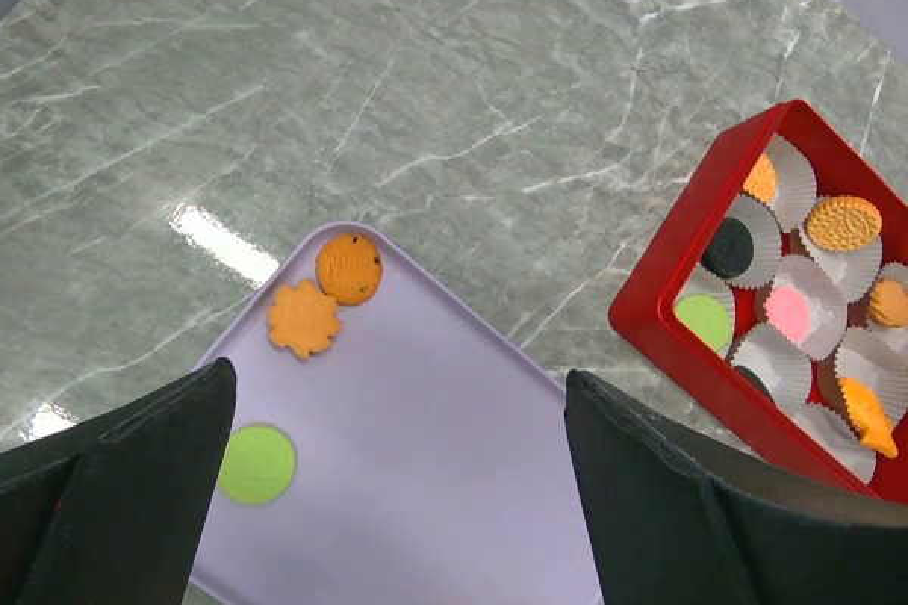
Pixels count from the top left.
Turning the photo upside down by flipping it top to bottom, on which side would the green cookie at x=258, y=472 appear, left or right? left
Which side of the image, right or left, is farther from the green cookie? right
